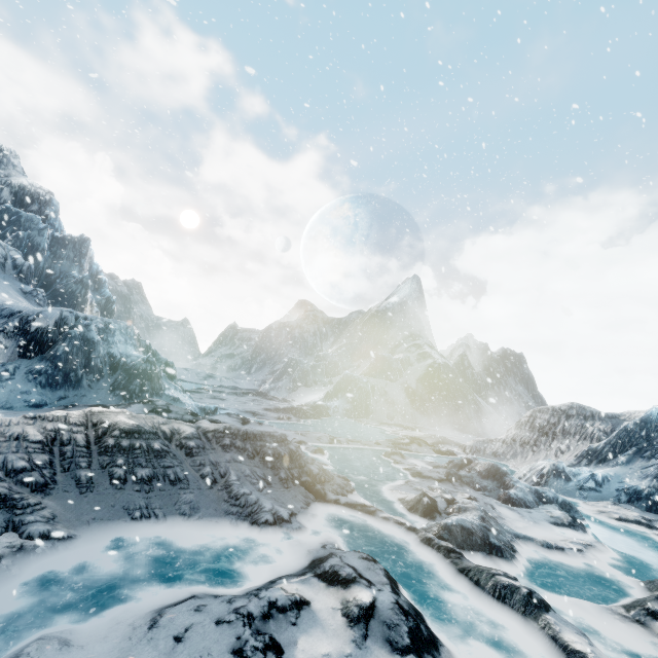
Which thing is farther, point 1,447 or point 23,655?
point 1,447

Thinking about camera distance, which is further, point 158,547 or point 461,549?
point 461,549

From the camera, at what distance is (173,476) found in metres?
7.75

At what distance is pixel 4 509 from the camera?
5.32 meters

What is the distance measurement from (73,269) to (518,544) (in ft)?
133

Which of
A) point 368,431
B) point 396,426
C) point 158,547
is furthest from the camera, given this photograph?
point 396,426

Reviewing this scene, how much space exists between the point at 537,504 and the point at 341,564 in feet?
35.4

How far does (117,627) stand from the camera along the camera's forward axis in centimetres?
388

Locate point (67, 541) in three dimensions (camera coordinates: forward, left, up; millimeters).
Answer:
(5328, 4238, -3438)

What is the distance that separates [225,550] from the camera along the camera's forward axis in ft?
20.4

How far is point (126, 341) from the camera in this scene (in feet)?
70.4

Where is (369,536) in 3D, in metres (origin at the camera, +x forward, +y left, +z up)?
(8.02, -0.99, -5.05)

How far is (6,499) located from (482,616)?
8113mm

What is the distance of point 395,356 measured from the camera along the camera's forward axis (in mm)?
59781

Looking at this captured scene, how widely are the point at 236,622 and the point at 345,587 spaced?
1.69 m

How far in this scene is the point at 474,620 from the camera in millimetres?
5375

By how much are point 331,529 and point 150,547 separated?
384 centimetres

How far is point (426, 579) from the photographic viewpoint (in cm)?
648

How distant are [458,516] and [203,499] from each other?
6.38 m

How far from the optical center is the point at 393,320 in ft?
239

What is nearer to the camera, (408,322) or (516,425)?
(516,425)

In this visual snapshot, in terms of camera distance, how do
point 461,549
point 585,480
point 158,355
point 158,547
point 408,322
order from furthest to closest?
point 408,322
point 158,355
point 585,480
point 461,549
point 158,547

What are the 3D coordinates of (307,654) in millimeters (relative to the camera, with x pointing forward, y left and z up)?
(3715, 238, -3674)
